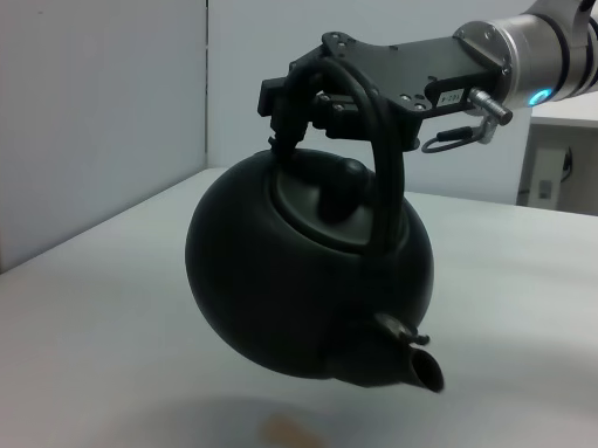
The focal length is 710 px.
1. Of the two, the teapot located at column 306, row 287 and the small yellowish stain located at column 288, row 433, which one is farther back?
The small yellowish stain
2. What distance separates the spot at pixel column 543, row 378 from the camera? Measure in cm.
Approximately 48 cm
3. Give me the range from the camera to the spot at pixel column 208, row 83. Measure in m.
Approximately 0.93 m
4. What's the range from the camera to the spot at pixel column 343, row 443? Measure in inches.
Approximately 16 in
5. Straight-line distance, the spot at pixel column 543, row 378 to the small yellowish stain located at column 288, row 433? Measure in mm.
Approximately 185 mm
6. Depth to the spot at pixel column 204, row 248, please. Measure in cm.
Approximately 35 cm
